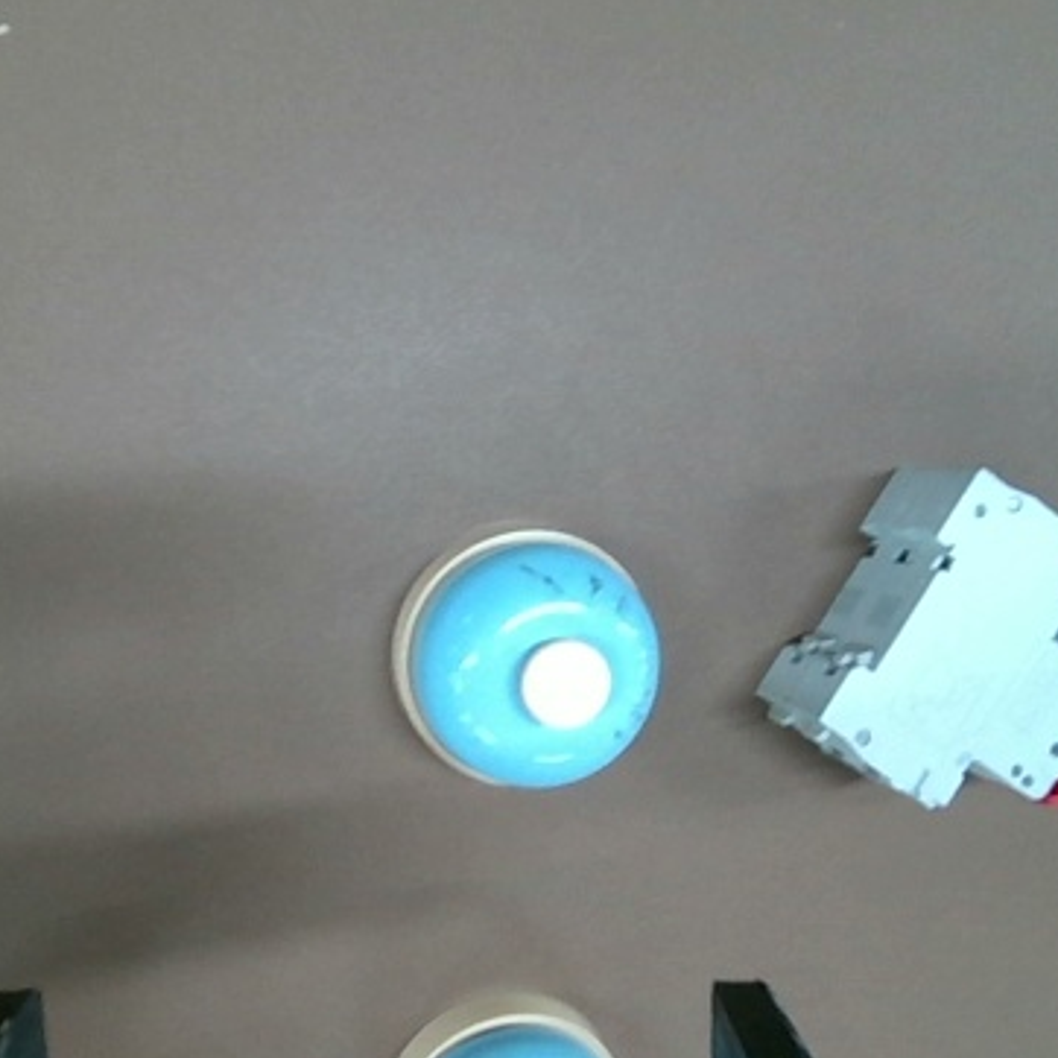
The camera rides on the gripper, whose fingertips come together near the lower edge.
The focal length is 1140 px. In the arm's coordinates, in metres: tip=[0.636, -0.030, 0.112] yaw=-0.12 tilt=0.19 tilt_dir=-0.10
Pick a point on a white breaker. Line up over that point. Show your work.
White breaker: pixel (948, 670)
Going straight down, the gripper lands at: (315, 781)
Error right in the image ~ 0.152 m
Error up in the image ~ 0.026 m
Image right, in the arm's axes = (cos(yaw), sin(yaw)) = (cos(-0.12), sin(-0.12)) = (0.993, -0.120)
Image up, in the arm's axes = (-sin(yaw), cos(yaw)) = (0.120, 0.993)
Move = error right * image right + error up * image up = 0.152 * (0.993, -0.120) + 0.026 * (0.120, 0.993) = (0.154, 0.008) m
Goal = tip + move = (0.636, -0.030) + (0.154, 0.008) = (0.790, -0.022) m
Distance to move = sqrt(0.154**2 + 0.008**2) = 0.154 m
Lined up to begin with (within 0.02 m)? 0.154 >= 0.02, so no
